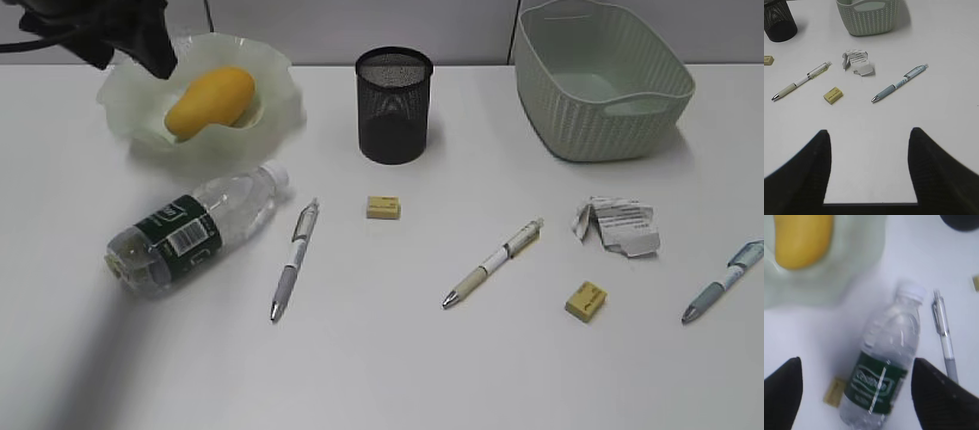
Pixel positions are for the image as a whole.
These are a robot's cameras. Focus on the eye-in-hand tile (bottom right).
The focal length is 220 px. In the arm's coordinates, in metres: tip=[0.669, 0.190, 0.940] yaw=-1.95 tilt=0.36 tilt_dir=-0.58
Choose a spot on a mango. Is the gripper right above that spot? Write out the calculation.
Mango: at (803, 239)
Going straight down, the gripper lands at: (844, 336)
Gap right in the picture ≈ -0.046 m
Gap up in the picture ≈ 0.107 m
Picture right, in the arm's axes = (cos(yaw), sin(yaw)) = (cos(-1.95), sin(-1.95)) = (-0.370, -0.929)
Picture up, in the arm's axes = (-sin(yaw), cos(yaw)) = (0.929, -0.370)
Move = gap right · picture right + gap up · picture up = -0.046 · (-0.370, -0.929) + 0.107 · (0.929, -0.370) = (0.116, 0.003) m
New position = tip + move = (0.669, 0.190) + (0.116, 0.003) = (0.785, 0.193) m
Length of the move = √(0.116² + 0.003²) = 0.116 m
Lined up (within 0.02 m)? 0.116 ≥ 0.02, so no
